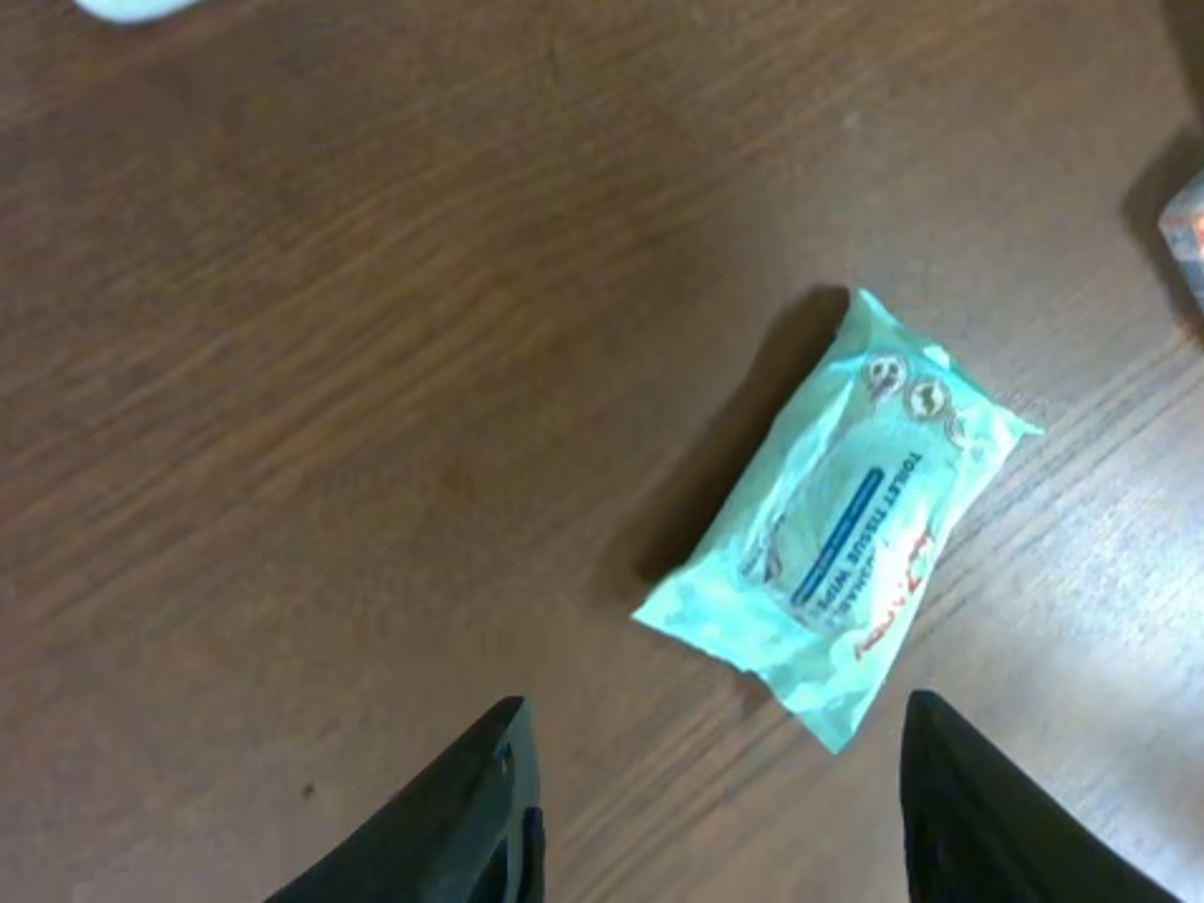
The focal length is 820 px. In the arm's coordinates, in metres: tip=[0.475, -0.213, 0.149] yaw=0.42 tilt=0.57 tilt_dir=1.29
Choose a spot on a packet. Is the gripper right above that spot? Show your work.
Packet: pixel (791, 599)
Where the gripper would land: (517, 547)
Gap right in the image ≈ 0.080 m
Gap up in the image ≈ -0.017 m
Image right, in the arm's axes = (cos(yaw), sin(yaw)) = (cos(0.42), sin(0.42)) = (0.913, 0.408)
Image up, in the arm's axes = (-sin(yaw), cos(yaw)) = (-0.408, 0.913)
Move = gap right · image right + gap up · image up = 0.080 · (0.913, 0.408) + (-0.017) · (-0.408, 0.913) = (0.080, 0.017) m
Target = tip + move = (0.475, -0.213) + (0.080, 0.017) = (0.555, -0.196) m
Length of the move = √(0.080² + 0.017²) = 0.082 m
Lined up (within 0.02 m)? 0.082 ≥ 0.02, so no
